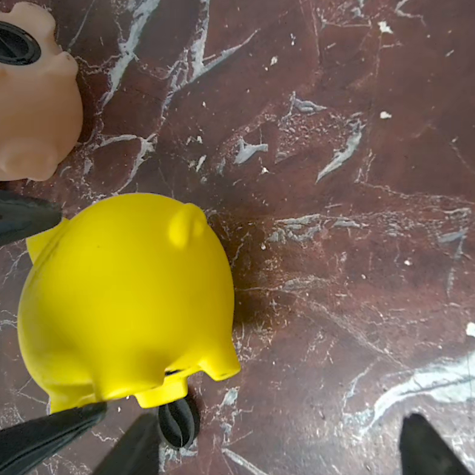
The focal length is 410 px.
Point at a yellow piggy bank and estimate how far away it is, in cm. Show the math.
Position in the image: (126, 299)
Endpoints: (18, 310), (233, 293)
Span in the image = sqrt((233 - 18)**2 + (310 - 293)**2) = 216 px
Physical span ~ 9.9 cm
Depth = focal length * physical span / span in the image = 410 * 9.9 / 216 = 18.8 cm
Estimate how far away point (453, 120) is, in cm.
18.6
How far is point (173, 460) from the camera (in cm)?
28.1
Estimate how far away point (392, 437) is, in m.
0.200
